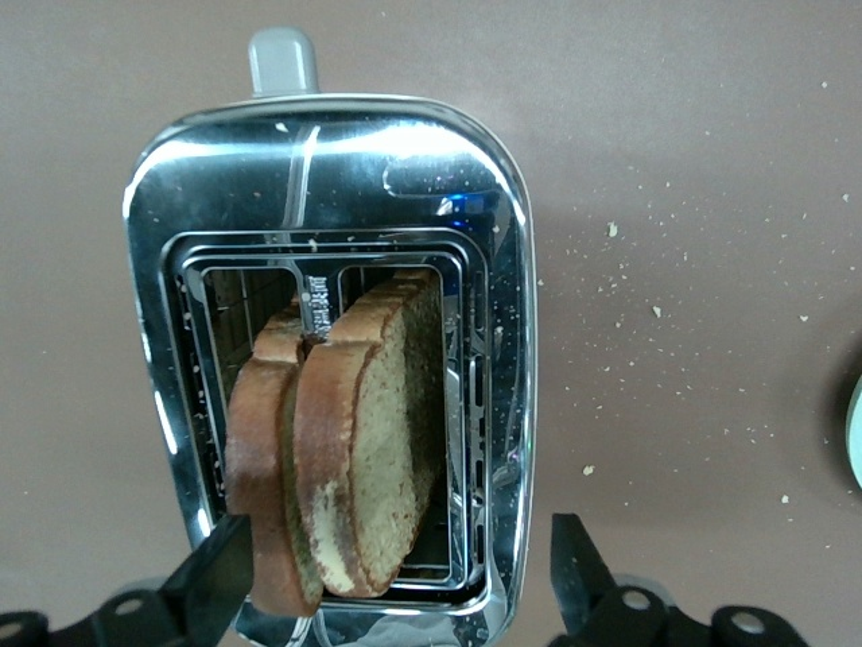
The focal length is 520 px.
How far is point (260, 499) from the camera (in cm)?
16.4
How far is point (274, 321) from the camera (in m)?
0.205
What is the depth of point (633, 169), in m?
0.333
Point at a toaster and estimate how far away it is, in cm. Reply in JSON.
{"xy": [274, 198], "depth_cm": 17.5}
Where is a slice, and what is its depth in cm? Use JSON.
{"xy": [259, 452], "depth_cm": 16.2}
